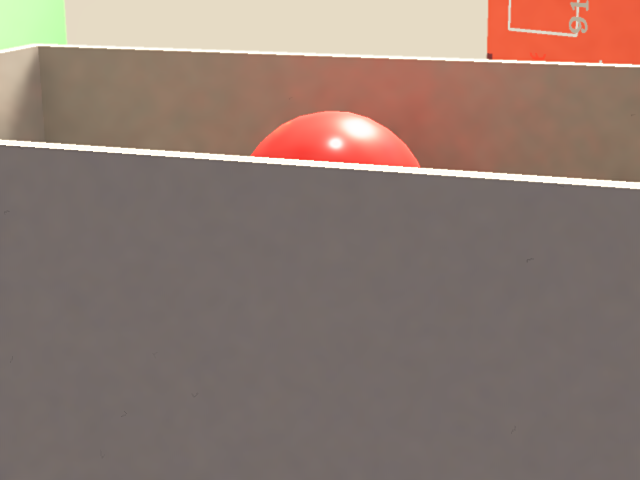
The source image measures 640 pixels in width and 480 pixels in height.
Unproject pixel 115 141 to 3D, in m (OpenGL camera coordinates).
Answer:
(-0.087, 0.042, -0.514)

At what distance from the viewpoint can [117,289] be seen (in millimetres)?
300

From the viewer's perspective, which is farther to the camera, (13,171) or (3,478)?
(3,478)

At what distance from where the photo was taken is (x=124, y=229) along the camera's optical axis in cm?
29.4

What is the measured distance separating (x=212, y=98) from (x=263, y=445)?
226 millimetres

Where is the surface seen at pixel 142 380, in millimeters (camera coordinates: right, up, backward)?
(-45, -36, -304)

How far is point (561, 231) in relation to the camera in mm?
256

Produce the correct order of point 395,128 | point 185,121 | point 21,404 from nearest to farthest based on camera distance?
1. point 21,404
2. point 395,128
3. point 185,121

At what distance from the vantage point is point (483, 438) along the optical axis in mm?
275

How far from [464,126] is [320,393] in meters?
0.197

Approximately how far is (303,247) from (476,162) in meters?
0.195

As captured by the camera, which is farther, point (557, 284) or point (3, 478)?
point (3, 478)

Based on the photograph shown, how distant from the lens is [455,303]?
0.269 meters

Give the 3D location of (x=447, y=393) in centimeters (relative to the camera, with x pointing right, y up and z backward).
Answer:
(2.9, -3.5, -27.5)

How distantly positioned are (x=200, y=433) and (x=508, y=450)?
78mm

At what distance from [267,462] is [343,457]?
0.067ft

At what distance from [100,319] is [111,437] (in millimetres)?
32

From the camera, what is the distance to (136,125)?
0.508 meters

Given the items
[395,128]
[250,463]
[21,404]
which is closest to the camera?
[250,463]

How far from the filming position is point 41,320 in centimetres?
31.0

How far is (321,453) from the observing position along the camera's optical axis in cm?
29.1

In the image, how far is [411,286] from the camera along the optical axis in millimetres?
272
